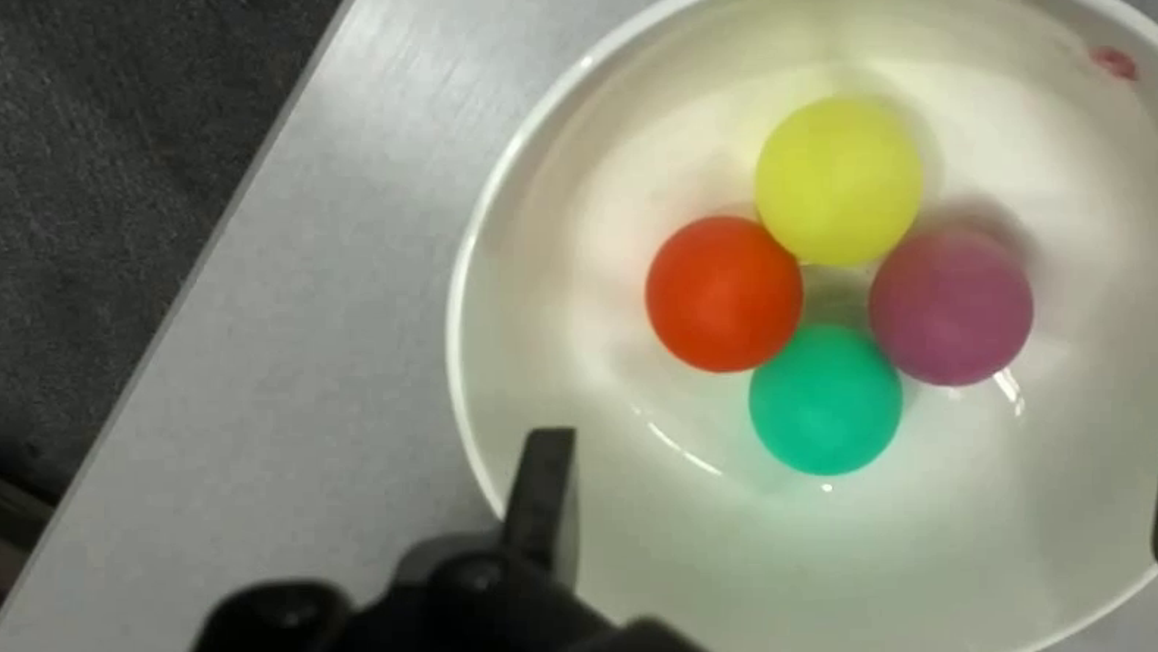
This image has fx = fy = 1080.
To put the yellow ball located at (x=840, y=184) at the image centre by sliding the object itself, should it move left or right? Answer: Left.
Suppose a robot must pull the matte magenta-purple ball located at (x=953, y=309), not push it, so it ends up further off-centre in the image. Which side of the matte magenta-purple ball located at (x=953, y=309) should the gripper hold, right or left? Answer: Right.
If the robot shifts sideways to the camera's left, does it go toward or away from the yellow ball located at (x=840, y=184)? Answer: Away from.
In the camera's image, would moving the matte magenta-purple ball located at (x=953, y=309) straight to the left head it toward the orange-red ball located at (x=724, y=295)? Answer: Yes.
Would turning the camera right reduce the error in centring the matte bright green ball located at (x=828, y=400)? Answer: Yes.
